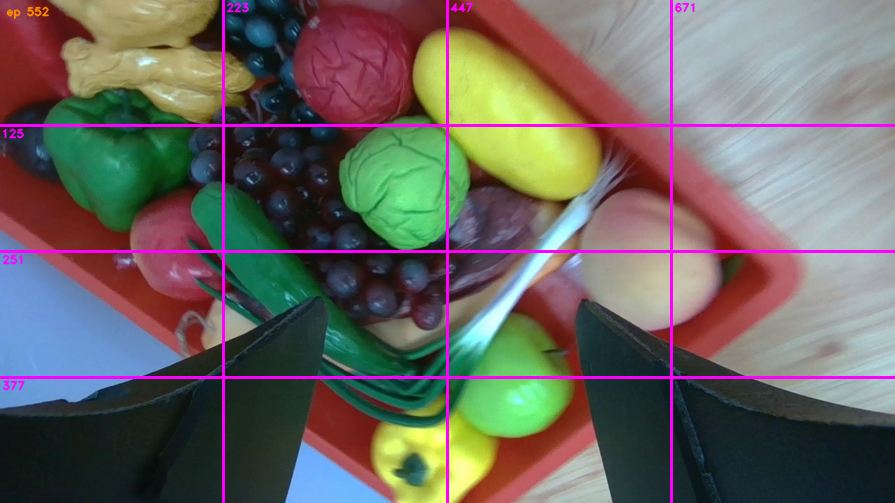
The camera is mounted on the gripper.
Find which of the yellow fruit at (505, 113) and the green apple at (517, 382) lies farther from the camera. green apple
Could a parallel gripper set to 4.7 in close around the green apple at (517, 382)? yes
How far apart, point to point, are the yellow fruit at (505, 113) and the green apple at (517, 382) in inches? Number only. 6.1
